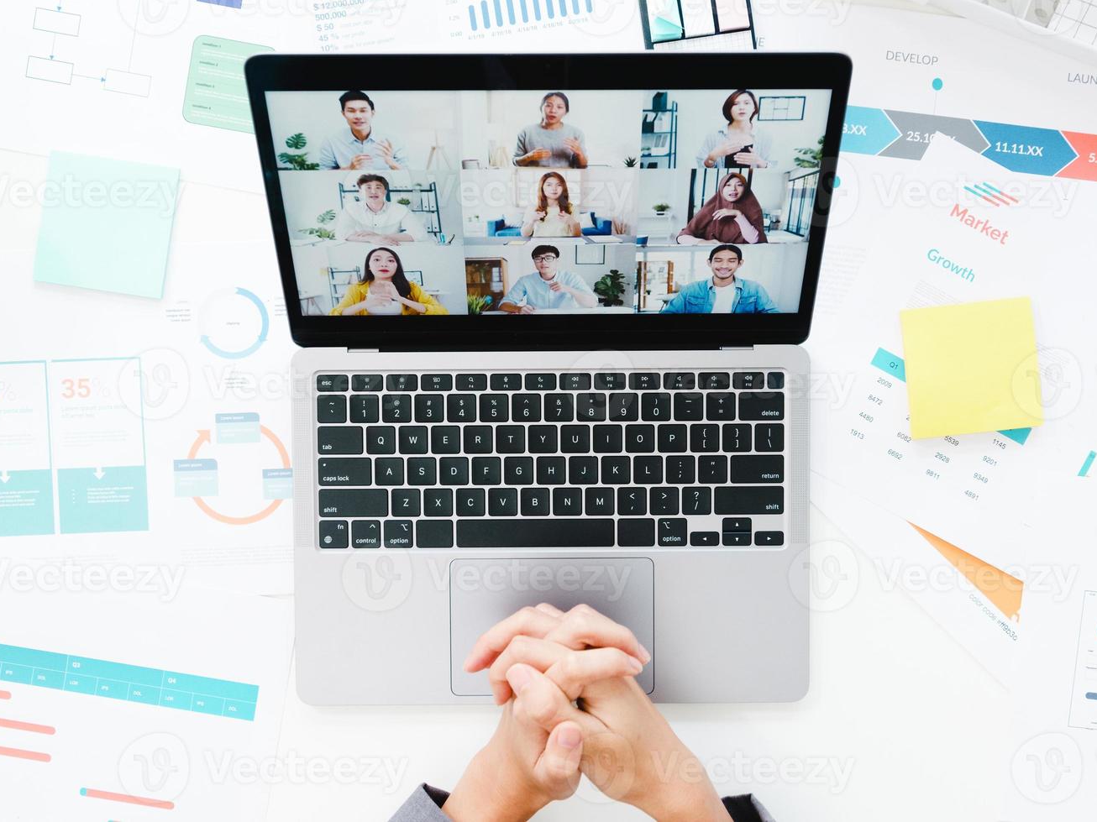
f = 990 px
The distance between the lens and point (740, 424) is 0.556 meters.
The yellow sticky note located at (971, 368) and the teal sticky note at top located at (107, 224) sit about 0.516 meters from each other.
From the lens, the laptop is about 0.556 meters away.
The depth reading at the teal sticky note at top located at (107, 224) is 0.588 meters.
